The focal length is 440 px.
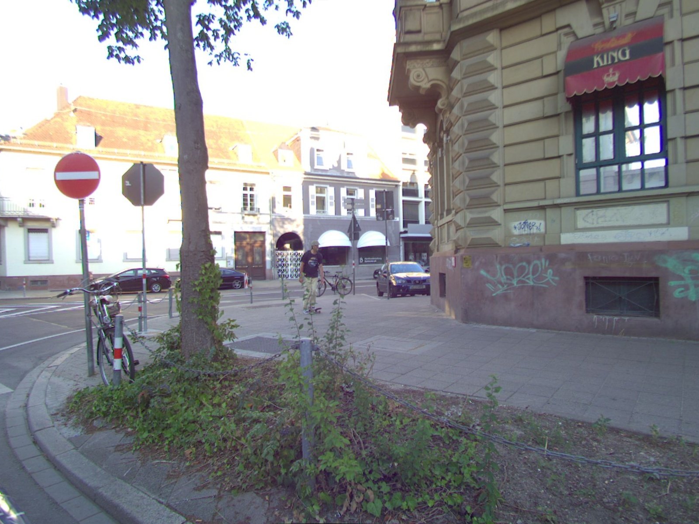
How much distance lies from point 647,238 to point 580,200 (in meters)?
1.00

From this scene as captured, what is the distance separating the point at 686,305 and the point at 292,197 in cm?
3093

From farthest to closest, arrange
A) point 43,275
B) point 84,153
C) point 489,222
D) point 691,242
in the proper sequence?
point 43,275 → point 489,222 → point 691,242 → point 84,153

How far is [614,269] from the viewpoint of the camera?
6.47 m

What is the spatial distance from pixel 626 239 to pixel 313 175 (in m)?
29.8

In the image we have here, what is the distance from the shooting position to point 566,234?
22.6 ft

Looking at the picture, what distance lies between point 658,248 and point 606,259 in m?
0.61

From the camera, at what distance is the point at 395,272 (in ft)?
59.5

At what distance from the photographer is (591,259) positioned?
6.60 meters

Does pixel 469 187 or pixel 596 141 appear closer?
pixel 596 141

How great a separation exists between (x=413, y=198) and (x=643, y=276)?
3513 cm

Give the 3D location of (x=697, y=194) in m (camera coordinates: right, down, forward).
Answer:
(4.57, -0.86, 6.01)

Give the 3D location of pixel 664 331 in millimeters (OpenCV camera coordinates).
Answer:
(4236, 909, 6123)

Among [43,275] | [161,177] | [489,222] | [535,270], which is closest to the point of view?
[535,270]

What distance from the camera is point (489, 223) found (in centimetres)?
754

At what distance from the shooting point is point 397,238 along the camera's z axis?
39834mm

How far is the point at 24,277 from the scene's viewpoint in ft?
82.6

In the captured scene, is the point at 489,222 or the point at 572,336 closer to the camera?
the point at 572,336

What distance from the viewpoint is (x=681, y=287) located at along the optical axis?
19.6ft

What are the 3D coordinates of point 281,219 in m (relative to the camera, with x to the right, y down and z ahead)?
(-5.38, -3.21, 33.96)

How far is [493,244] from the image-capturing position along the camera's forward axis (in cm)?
751

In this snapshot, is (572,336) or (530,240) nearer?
(572,336)

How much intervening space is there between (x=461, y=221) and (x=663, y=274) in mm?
2993
